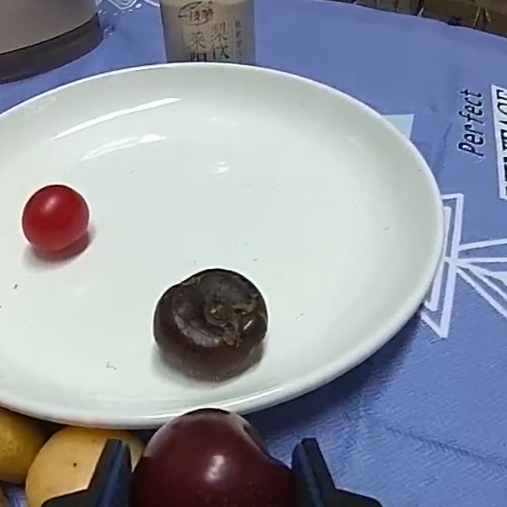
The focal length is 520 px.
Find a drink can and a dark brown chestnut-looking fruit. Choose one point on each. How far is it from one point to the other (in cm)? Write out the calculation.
Drink can: pixel (205, 4), depth ≈ 28.8 cm
Dark brown chestnut-looking fruit: pixel (209, 324), depth ≈ 17.9 cm
Gap in the image plane ≈ 20.6 cm
Depth gap = 28.8 − 17.9 = 10.9 cm
Straight-line distance = √(gap in the image plane² + depth gap²) = √(20.6² + 10.9²) = 23.3 cm
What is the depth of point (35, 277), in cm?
23.0
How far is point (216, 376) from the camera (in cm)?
18.5
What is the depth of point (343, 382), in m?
0.19
